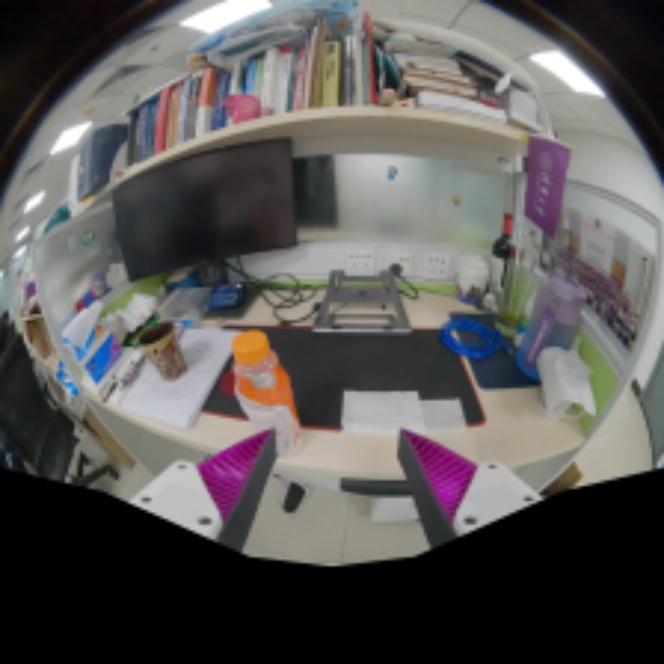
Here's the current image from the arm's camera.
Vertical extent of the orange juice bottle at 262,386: 19.7 cm
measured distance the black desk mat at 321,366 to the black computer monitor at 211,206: 51.2 cm
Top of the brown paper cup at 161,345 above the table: 11.9 cm
